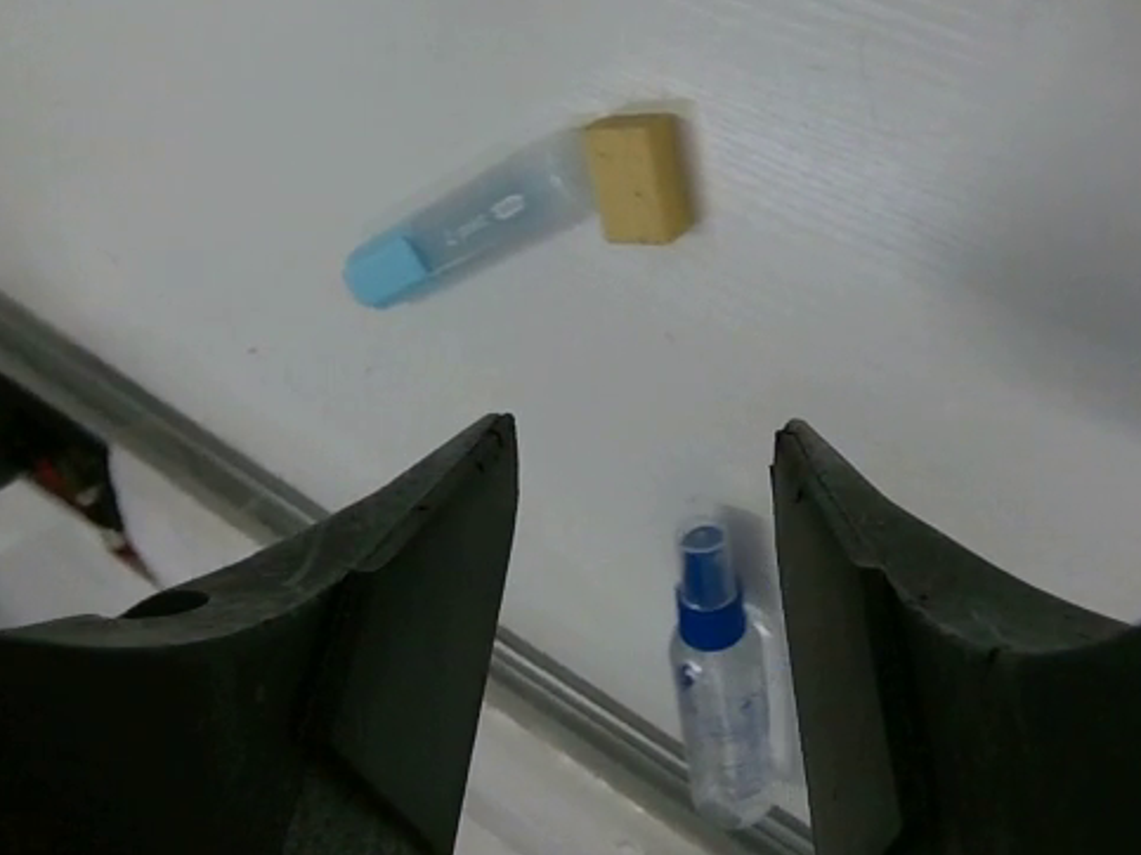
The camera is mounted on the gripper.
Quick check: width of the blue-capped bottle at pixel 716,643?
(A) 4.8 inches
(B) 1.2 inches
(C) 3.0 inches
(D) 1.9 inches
B

